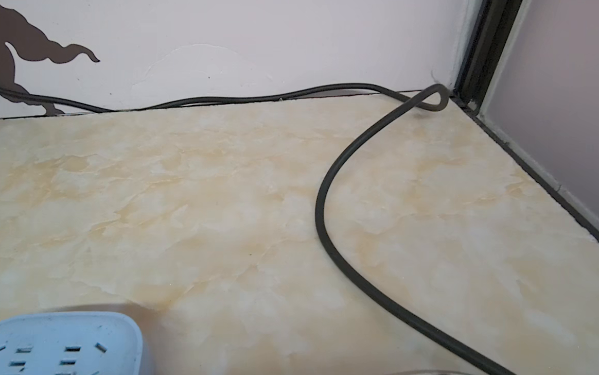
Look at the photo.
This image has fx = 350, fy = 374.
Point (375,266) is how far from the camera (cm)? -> 25.6 centimetres from the camera.
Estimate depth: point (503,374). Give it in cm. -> Roughly 19.7 centimetres from the viewpoint.
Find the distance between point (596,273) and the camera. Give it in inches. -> About 10.3 inches.
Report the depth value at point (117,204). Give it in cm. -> The depth is 29.5 centimetres.
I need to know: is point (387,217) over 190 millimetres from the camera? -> Yes.
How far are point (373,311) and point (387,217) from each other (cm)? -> Somewhere around 8.8 centimetres.
